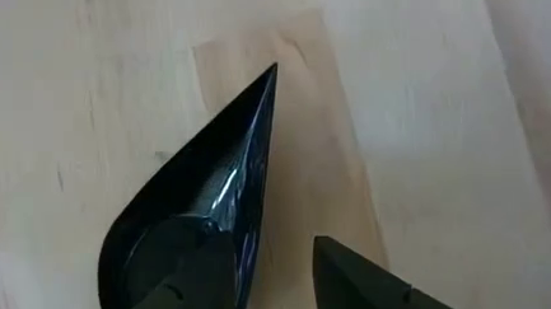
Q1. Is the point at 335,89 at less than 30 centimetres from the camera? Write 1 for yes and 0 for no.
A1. 1

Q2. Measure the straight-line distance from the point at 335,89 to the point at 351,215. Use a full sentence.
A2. The distance from the point at 335,89 to the point at 351,215 is 4.2 centimetres.

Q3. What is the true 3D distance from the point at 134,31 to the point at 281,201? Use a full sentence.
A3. The estimated distance from the point at 281,201 to the point at 134,31 is 8.4 centimetres.

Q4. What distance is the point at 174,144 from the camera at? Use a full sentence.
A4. The depth of the point at 174,144 is 14.5 centimetres.

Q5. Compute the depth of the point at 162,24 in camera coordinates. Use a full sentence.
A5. Seen from the camera, the point at 162,24 lies at a depth of 15.2 centimetres.

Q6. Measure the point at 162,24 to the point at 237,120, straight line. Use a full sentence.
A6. The point at 162,24 and the point at 237,120 sit about 5.9 centimetres from each other.

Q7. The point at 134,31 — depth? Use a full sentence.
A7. The point at 134,31 lies at roughly 15.3 centimetres from the camera.

